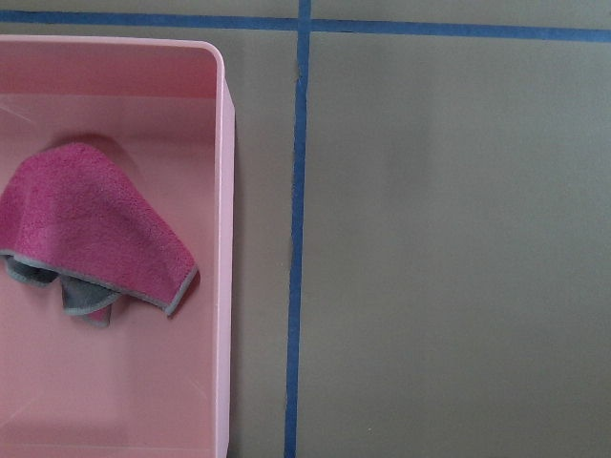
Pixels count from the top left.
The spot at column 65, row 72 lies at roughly three hundred twenty-four millimetres from the camera.
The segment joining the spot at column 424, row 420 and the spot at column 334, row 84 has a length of three hundred four millimetres.
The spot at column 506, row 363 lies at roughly three hundred eighty-eight millimetres from the camera.
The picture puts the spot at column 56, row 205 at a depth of three hundred twenty-five millimetres.
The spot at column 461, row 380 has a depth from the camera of three hundred eighty-nine millimetres.
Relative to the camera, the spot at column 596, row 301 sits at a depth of three hundred eighty-six millimetres.
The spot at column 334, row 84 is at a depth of three hundred seventy-six millimetres.
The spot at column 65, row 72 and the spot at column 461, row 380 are four hundred six millimetres apart.
